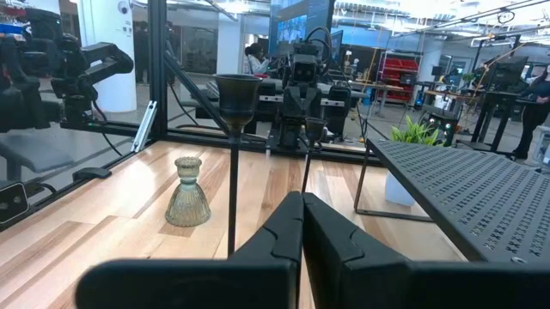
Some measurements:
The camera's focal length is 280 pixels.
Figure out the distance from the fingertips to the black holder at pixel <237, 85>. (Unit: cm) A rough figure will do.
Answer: about 10 centimeters
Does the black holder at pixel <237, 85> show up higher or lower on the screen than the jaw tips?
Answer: higher
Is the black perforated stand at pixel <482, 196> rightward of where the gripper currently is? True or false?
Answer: true
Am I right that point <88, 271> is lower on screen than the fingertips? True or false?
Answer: true
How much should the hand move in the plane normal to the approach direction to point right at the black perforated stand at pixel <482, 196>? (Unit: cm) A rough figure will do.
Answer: right: 20 centimeters; down: 8 centimeters
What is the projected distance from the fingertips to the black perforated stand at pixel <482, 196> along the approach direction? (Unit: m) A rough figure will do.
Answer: about 0.15 meters
